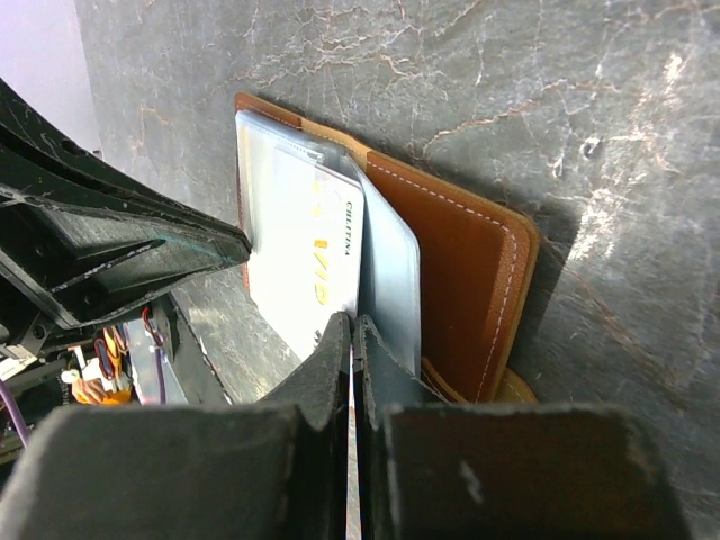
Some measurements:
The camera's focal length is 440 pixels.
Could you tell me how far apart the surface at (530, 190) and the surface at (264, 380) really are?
roughly 0.216m
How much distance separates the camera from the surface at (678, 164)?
Close to 0.074m.
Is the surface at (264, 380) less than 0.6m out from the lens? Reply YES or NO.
YES
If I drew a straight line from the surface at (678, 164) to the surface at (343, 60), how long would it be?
About 0.101m.
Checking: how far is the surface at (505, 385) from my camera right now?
Looks like 0.114m.
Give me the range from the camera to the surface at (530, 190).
Close to 0.098m.
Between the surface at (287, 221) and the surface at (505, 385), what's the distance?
Roughly 0.100m.
